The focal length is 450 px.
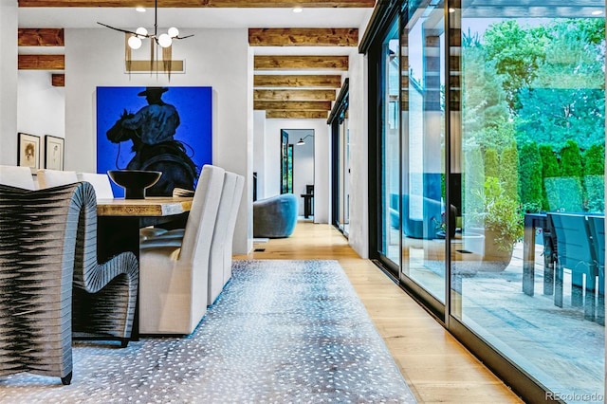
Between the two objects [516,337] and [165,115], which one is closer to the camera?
[516,337]

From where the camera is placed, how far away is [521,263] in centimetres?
175

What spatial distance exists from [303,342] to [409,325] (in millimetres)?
687

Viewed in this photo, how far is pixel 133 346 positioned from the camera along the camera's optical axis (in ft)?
7.23

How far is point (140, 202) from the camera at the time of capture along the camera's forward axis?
233cm

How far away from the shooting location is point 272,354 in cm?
211

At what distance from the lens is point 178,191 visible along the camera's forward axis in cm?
388

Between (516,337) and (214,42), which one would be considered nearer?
(516,337)

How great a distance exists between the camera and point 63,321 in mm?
1723

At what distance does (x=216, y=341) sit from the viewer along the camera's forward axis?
90.0 inches

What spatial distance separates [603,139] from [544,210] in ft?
1.13

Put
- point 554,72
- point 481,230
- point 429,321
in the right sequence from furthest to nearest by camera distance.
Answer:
point 429,321
point 481,230
point 554,72

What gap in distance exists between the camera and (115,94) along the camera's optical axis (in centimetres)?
541

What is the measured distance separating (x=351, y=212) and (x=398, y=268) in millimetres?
2403

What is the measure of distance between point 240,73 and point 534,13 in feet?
13.9

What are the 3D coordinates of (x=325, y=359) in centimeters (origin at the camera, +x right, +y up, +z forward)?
(10, -71, 203)

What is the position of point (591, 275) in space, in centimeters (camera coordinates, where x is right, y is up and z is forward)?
(84, -21, 131)

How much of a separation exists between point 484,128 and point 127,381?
1.90m

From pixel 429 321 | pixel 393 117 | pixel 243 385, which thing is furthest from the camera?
pixel 393 117

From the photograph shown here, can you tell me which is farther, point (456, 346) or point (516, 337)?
point (456, 346)

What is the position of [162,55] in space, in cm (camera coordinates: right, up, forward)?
(-169, 176, 539)

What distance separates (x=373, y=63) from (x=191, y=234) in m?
3.69

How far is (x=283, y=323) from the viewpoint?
8.52ft
